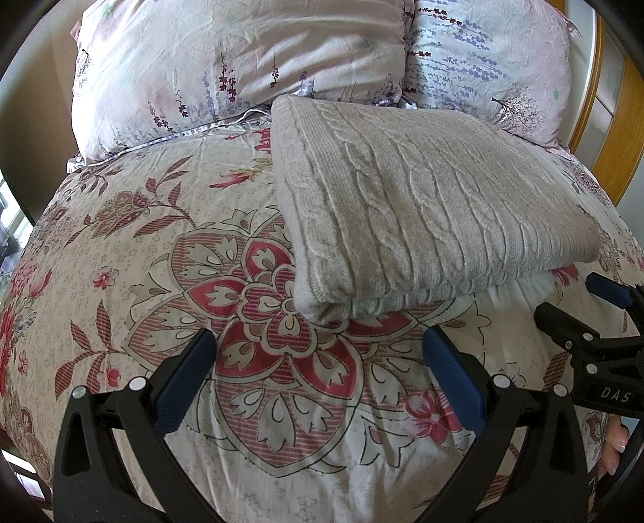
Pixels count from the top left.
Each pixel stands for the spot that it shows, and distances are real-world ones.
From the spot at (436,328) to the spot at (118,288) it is 19.1 cm.
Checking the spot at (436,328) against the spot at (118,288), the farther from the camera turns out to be the spot at (118,288).
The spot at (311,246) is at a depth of 9.3 cm.
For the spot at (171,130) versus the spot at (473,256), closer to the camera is the spot at (473,256).
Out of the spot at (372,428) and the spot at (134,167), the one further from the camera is the spot at (134,167).
